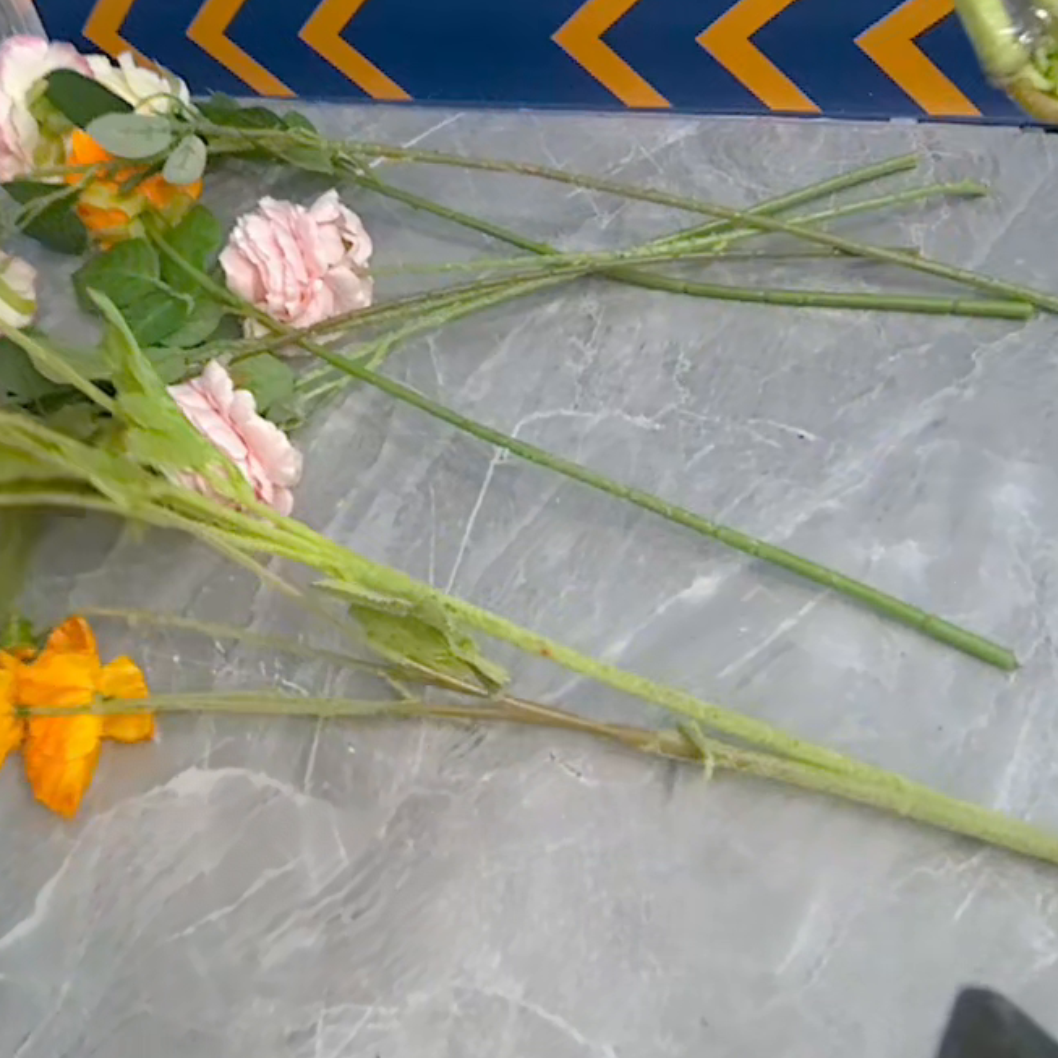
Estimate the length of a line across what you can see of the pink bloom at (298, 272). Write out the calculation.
Physical span ≈ 5.5 cm
Edge pixels: (290, 203), (305, 325)
Span in the image = sqrt((305 - 290)^2 + (325 - 203)^2) = 123 px
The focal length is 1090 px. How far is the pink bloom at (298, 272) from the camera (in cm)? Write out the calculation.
Depth = focal length * physical span / span in the image = 1090 * 5.5 / 123 = 48.7 cm
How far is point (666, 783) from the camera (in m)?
0.364
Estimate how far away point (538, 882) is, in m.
0.352
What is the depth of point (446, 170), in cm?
58.2
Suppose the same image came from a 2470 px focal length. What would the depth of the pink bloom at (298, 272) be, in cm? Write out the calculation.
Depth = focal length * physical span / span in the image = 2470 * 5.5 / 123 = 110.4 cm
